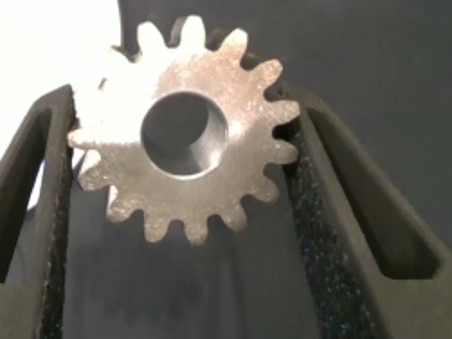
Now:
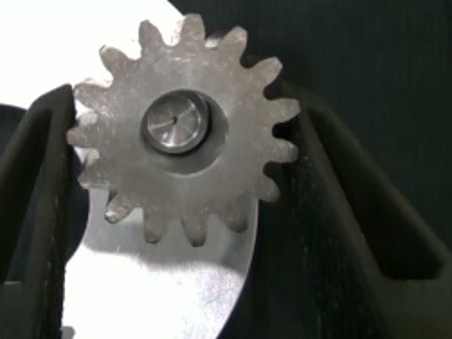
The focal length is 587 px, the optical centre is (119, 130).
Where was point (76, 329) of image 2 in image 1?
out of view
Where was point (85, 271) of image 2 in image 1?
out of view
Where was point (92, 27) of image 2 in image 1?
out of view
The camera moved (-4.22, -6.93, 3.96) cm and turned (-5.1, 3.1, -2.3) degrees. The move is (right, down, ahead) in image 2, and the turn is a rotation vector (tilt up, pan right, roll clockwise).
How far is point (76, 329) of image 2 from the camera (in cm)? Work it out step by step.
Same point in image 1: out of view, so can't triangulate
Estimated depth ≈ 15.5 cm
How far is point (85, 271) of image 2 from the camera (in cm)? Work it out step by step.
Same point in image 1: out of view, so can't triangulate
Estimated depth ≈ 15.3 cm
